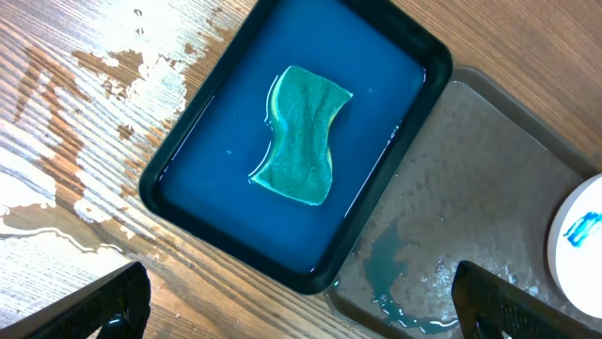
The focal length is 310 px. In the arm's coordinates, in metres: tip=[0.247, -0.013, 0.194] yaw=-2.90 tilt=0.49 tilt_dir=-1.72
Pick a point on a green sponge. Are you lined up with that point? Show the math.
Green sponge: at (308, 99)
Going straight down, the gripper lands at: (257, 204)
Gap right in the picture: about 0.042 m
Gap up in the picture: about 0.097 m
Picture right, in the arm's axes = (cos(yaw), sin(yaw)) = (cos(-2.90), sin(-2.90)) = (-0.971, -0.239)
Picture up, in the arm's axes = (-sin(yaw), cos(yaw)) = (0.239, -0.971)
Move = gap right * picture right + gap up * picture up = 0.042 * (-0.971, -0.239) + 0.097 * (0.239, -0.971) = (-0.018, -0.104) m
Goal = tip + move = (0.247, -0.013) + (-0.018, -0.104) = (0.229, -0.117) m
Length of the move = sqrt((-0.018)^2 + (-0.104)^2) = 0.106 m
Lined up (within 0.02 m)? 0.106 >= 0.02, so no
